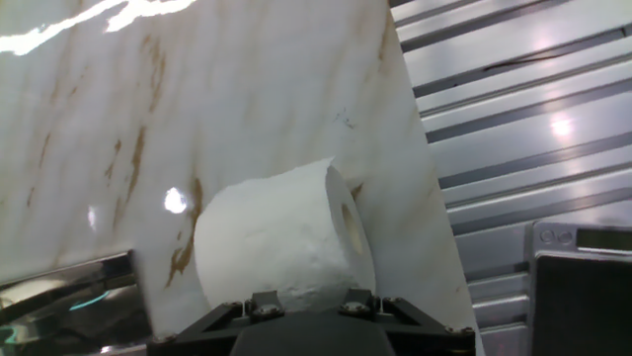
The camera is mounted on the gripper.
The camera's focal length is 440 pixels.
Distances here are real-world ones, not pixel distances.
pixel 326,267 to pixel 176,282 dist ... 202 mm
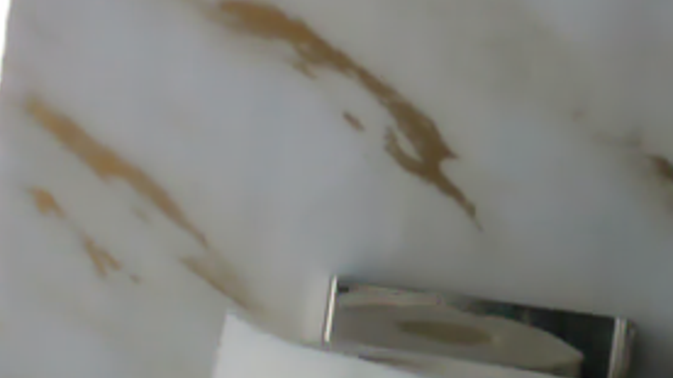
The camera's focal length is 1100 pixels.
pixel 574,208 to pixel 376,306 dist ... 72 mm
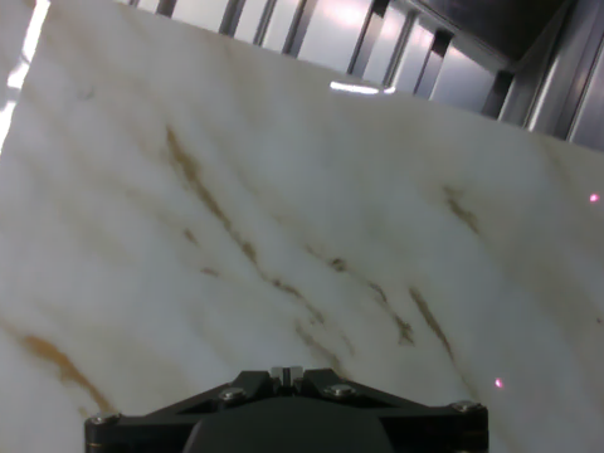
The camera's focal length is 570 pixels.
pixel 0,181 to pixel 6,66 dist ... 70 mm
